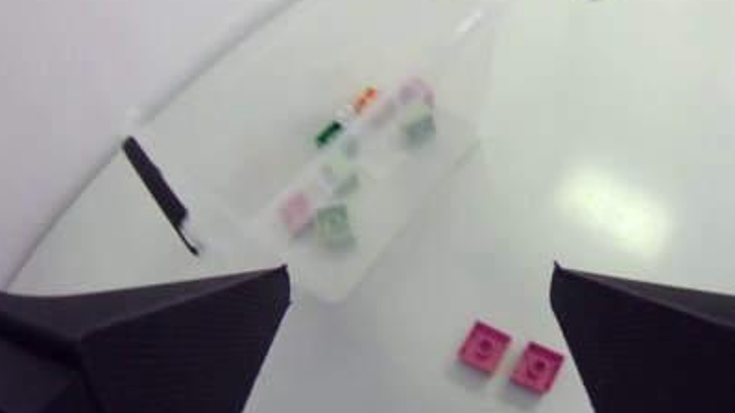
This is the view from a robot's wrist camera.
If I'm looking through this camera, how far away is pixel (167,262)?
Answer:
The range from the camera to pixel (167,262) is 43.2cm.
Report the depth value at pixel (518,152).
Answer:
Judging by eye, pixel (518,152) is 39.1cm from the camera.
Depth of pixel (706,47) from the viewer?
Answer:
Pixel (706,47) is at a depth of 39.0cm.
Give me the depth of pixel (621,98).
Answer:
Seen from the camera, pixel (621,98) lies at a depth of 38.9cm.
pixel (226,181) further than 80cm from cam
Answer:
Nope.
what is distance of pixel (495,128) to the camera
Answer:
From where the picture was taken, pixel (495,128) is about 41.0cm away.
